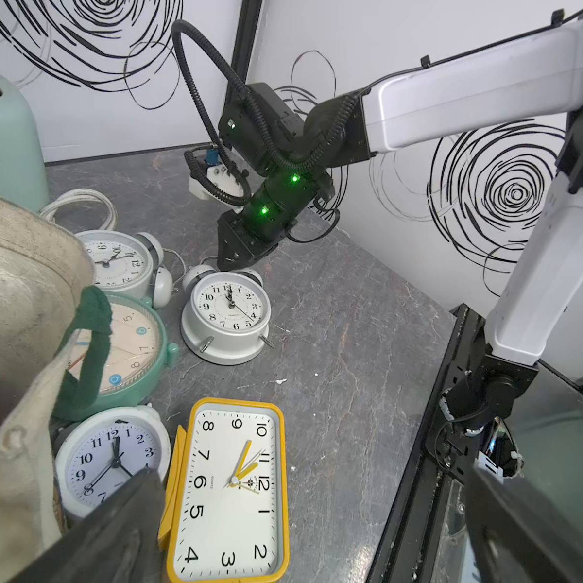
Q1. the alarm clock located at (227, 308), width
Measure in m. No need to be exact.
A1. 0.11 metres

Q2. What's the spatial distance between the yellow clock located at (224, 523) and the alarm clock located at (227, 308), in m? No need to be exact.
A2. 0.22 metres

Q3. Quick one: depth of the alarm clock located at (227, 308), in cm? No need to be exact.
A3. 42 centimetres

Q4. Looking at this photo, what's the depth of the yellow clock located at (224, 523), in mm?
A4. 282 millimetres

